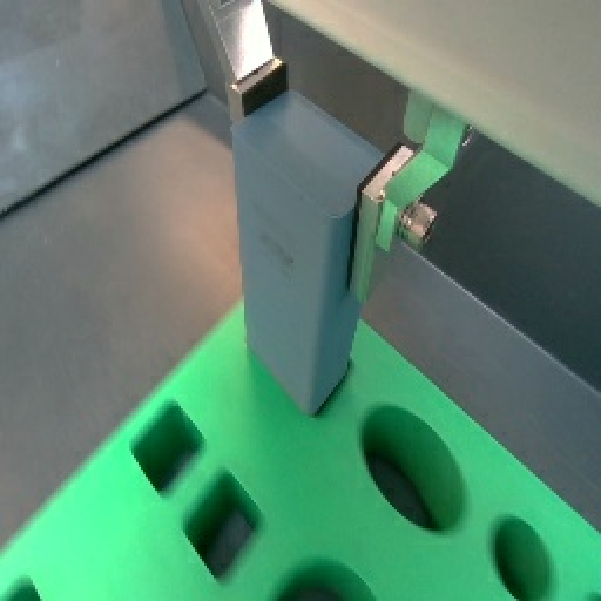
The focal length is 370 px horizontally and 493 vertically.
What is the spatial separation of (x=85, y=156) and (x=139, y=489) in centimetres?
27.6

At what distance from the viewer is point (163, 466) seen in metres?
0.204

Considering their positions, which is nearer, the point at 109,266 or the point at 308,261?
the point at 308,261

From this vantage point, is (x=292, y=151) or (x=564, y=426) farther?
(x=564, y=426)

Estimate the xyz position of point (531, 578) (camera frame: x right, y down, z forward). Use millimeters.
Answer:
(110, 97, 168)

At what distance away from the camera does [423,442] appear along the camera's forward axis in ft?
0.636

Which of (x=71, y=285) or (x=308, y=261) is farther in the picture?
(x=71, y=285)

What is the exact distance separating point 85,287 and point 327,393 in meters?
0.204

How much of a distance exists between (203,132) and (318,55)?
136 mm

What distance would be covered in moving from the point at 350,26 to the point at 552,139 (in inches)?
1.72

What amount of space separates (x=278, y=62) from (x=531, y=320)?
240mm

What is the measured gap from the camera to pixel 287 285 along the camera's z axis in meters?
0.142

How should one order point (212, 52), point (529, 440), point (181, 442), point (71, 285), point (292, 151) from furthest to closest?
point (212, 52) > point (71, 285) > point (529, 440) > point (181, 442) > point (292, 151)

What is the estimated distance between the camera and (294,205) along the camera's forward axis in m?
0.117

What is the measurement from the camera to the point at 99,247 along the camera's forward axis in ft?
0.980

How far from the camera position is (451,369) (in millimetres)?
259

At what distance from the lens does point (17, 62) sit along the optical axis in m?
0.318

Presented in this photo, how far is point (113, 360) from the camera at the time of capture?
249mm

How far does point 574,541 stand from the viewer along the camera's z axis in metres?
0.162

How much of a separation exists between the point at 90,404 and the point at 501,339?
0.955 ft

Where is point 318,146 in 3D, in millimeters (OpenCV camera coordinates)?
(8, -38, 121)

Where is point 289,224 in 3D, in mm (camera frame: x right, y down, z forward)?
(-1, -19, 124)

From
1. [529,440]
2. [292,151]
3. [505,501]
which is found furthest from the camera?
[529,440]
